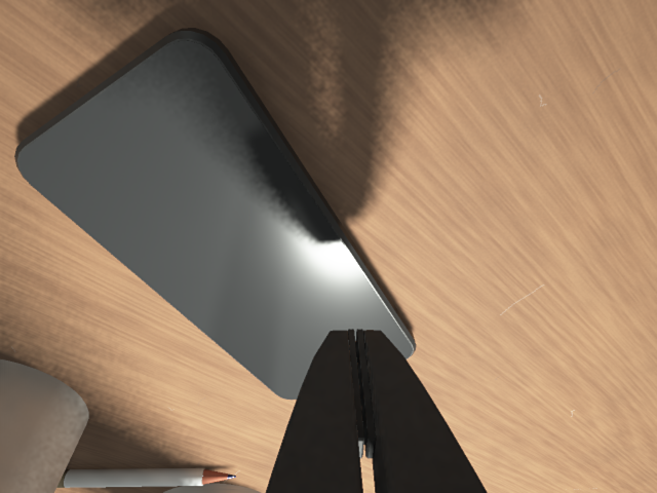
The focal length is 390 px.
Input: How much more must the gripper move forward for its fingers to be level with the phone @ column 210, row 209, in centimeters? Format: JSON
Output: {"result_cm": 2.5}
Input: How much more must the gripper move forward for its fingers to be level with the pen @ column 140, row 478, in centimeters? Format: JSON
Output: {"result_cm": 3.6}
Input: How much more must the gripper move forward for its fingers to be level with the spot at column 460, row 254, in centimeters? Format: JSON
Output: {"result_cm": 3.8}
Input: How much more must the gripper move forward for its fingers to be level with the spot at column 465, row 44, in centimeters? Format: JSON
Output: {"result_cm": 3.2}
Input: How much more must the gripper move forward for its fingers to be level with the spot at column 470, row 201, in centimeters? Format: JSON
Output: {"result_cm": 3.6}
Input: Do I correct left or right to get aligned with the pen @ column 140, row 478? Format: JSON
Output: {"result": "left"}
